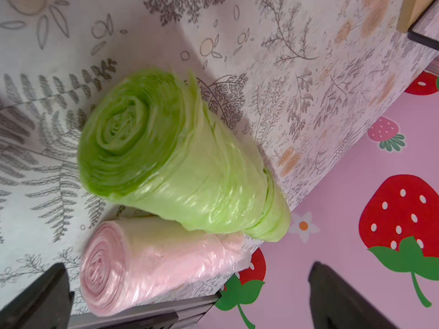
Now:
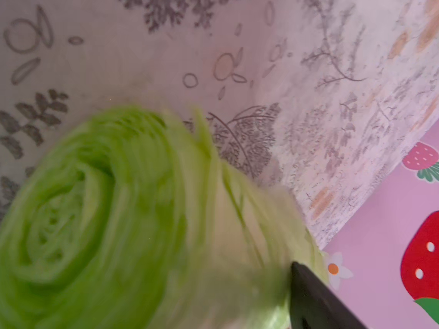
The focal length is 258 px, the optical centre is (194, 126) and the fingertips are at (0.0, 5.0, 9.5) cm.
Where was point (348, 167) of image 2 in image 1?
[310, 131]
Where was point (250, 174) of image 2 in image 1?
[227, 125]
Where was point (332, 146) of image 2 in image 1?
[293, 111]
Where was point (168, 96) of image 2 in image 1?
[171, 65]
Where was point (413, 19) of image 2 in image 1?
[354, 12]
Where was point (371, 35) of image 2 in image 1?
[318, 25]
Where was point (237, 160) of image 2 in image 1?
[217, 114]
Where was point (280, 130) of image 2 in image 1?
[248, 94]
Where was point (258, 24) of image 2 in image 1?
[229, 19]
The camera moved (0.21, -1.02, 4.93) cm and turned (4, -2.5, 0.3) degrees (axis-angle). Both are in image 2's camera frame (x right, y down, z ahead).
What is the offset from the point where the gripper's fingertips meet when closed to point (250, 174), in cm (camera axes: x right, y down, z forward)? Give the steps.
Same point in image 1: (227, 125)
Lens distortion: small, but non-square pixels can throw off triangulation
Depth by eye ≈ 13.6 cm
Right of the camera = (x − centre x) × depth ÷ focal length = (250 − 194) × 13.6 ÷ 258 = 3.0 cm
Down from the camera = (y − centre y) × depth ÷ focal length = (174 − 126) × 13.6 ÷ 258 = 2.5 cm
Offset = (right, down, depth) − fingertips = (3.0, 2.5, 13.6) − (0.0, 5.0, 9.5) = (3.0, -2.5, 4.1) cm
Between the fingers? no
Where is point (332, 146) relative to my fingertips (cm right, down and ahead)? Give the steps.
Same point in image 1: (293, 111)
Lens distortion: small
Without the rotation = (293, 111) rotated by (-4, 2.5, -0.3) degrees = (306, 128)
Disparity in x = 306 − 332 = -26 px
Pixels from centre = 306 − 194 = 112 px
Depth = (focal length × move right − pixels from centre × move ahead) ÷ disparity = (258 × 0.21 − 112 × 4.93) ÷ (-26) = (54.18 − 552.16) ÷ (-26) = -497.98 ÷ (-26) = 19.2 cm
Right of the camera = (x − centre x) × depth ÷ focal length = (332 − 194) × 19.2 ÷ 258 = 10.3 cm
Down from the camera = (y − centre y) × depth ÷ focal length = (146 − 126) × 19.2 ÷ 258 = 1.5 cm
Offset = (right, down, depth) − fingertips = (10.3, 1.5, 19.2) − (0.0, 5.0, 9.5) = (10.3, -3.5, 9.7) cm
Between the fingers? no
